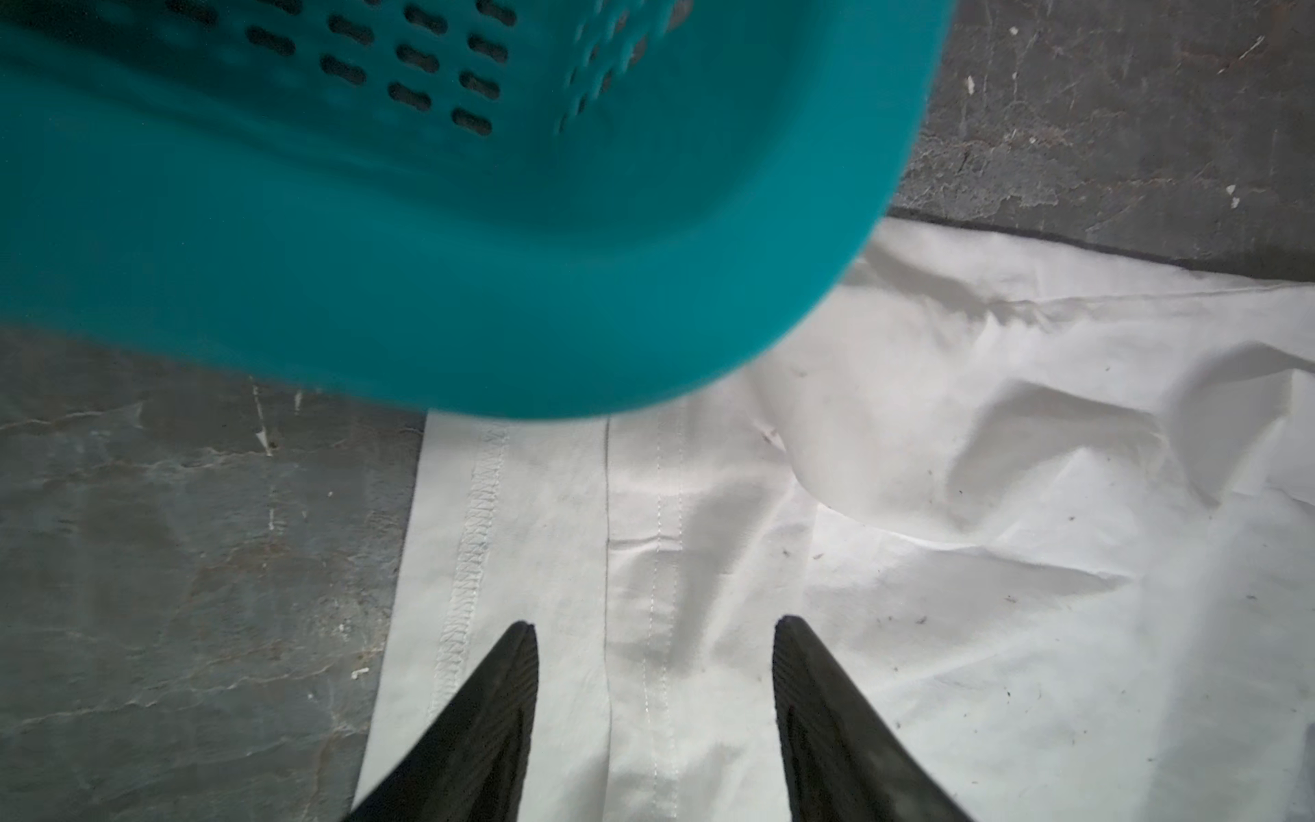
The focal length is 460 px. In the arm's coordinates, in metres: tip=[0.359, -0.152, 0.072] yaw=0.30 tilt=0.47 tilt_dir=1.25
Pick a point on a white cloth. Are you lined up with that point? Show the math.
White cloth: pixel (1002, 475)
Spot straight below the gripper: (599, 544)
Gap right in the image ≈ 0.172 m
Gap up in the image ≈ 0.010 m
Image right, in the arm's axes = (cos(yaw), sin(yaw)) = (cos(0.30), sin(0.30)) = (0.955, 0.296)
Image up, in the arm's axes = (-sin(yaw), cos(yaw)) = (-0.296, 0.955)
Move = gap right * image right + gap up * image up = 0.172 * (0.955, 0.296) + 0.010 * (-0.296, 0.955) = (0.161, 0.060) m
New position = tip + move = (0.359, -0.152) + (0.161, 0.060) = (0.520, -0.092) m
Length of the move = sqrt(0.161^2 + 0.060^2) = 0.172 m
Lined up (within 0.02 m)? 0.172 >= 0.02, so no
